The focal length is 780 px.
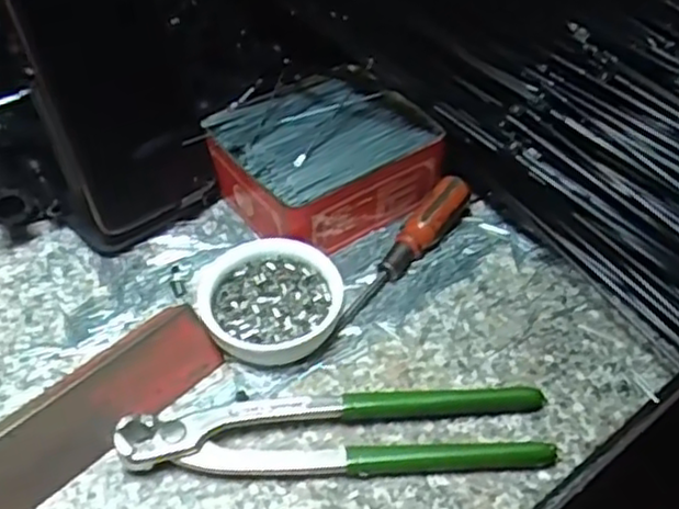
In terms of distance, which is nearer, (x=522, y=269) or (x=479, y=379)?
(x=479, y=379)

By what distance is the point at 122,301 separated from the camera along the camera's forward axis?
43.8 centimetres

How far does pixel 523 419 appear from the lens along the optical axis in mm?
386

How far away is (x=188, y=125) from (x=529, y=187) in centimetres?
20.1

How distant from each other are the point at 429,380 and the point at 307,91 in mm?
211

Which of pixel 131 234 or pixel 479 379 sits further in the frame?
pixel 131 234

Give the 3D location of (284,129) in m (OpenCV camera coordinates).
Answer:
(-0.034, -0.077, 0.490)

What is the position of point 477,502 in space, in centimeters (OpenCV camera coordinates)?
(6.3, 11.4, 35.7)

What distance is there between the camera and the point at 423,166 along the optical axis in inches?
18.54

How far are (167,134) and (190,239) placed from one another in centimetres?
6.4

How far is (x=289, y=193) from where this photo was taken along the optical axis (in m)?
0.446

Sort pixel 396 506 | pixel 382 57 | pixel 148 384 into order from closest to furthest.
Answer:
pixel 396 506 < pixel 148 384 < pixel 382 57

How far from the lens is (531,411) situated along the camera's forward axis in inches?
15.28

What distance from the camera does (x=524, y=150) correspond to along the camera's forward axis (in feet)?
1.443

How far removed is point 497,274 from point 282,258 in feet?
0.413

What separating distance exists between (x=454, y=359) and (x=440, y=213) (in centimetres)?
9.3

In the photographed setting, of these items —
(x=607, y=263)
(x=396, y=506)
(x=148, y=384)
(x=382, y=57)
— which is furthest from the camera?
(x=382, y=57)

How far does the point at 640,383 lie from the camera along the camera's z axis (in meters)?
0.402

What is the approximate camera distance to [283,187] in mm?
451

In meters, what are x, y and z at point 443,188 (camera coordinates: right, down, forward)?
(0.063, -0.040, 0.470)

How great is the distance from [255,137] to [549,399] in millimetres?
228

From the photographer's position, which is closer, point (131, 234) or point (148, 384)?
point (148, 384)

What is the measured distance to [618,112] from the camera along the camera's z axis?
0.442 metres
